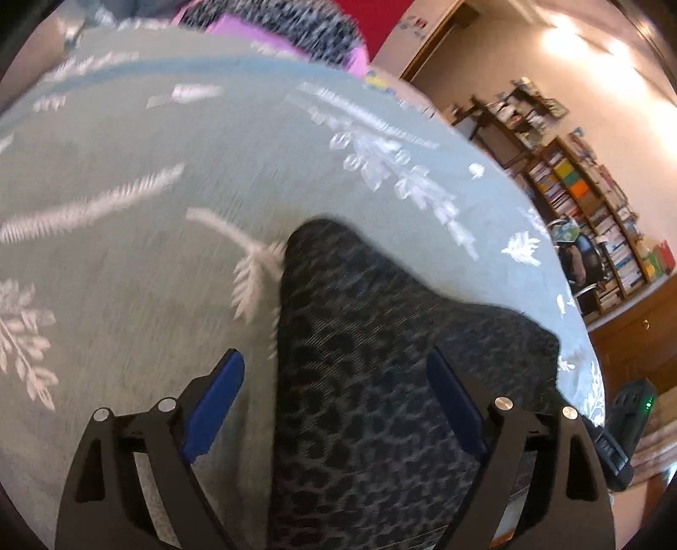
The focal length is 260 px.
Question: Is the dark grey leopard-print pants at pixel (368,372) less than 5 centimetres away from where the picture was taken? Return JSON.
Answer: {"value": false}

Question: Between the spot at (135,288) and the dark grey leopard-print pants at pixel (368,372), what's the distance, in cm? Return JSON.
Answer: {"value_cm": 14.6}

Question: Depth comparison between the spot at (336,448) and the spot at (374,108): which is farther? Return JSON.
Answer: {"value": "spot at (374,108)"}

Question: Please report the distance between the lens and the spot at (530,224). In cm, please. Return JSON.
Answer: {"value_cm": 60.9}

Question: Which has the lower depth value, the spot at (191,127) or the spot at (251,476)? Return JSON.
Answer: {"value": "spot at (251,476)"}

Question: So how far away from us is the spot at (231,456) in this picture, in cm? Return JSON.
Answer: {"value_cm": 10.3}

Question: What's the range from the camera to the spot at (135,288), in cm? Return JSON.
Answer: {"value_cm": 12.5}

